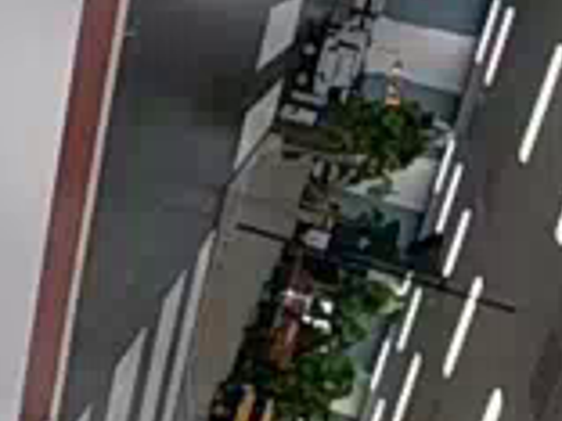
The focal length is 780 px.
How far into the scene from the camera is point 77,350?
3784 mm

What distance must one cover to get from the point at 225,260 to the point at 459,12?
7.94m

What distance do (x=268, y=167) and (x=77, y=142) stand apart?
18.637 ft

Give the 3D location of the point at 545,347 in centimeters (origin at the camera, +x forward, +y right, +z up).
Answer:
(613.9, 188.5, -98.3)

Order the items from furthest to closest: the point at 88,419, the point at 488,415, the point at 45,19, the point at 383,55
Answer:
the point at 383,55 > the point at 488,415 > the point at 88,419 > the point at 45,19

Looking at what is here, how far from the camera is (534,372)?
20.338 ft

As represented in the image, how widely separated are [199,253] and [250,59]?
1620 millimetres

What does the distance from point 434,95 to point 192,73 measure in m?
9.71

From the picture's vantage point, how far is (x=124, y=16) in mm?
3088

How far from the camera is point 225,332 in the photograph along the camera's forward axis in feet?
29.84

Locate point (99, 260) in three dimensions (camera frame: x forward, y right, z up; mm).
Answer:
(3736, -889, -246)

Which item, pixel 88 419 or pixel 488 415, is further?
pixel 488 415

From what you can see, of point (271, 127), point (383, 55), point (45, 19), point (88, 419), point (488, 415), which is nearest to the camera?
point (45, 19)

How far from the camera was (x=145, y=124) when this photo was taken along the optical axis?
388.0 cm

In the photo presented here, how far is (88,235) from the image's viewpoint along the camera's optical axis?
345.7 centimetres

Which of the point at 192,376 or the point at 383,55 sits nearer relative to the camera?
the point at 192,376

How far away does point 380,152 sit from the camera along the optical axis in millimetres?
9194

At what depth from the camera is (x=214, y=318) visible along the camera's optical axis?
7.93 metres

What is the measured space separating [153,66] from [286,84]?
198.11 inches

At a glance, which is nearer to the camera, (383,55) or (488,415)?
(488,415)

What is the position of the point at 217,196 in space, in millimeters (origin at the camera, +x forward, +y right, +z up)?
(6446, -537, 122)

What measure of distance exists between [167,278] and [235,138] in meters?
1.66

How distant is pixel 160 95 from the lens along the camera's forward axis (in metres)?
3.97
